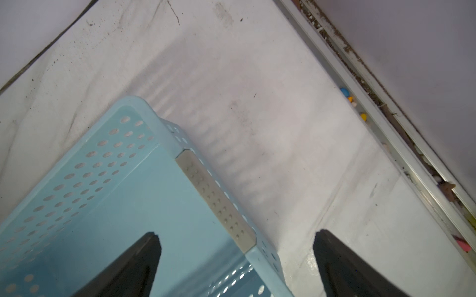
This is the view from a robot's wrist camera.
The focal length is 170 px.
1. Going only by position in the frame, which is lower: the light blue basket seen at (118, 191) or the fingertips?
the fingertips
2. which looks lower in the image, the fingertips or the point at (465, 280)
the point at (465, 280)
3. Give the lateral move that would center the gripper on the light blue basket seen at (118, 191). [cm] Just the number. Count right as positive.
-15.7
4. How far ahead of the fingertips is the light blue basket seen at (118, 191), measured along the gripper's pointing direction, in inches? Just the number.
4.3
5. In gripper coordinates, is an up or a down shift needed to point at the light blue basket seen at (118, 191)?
down
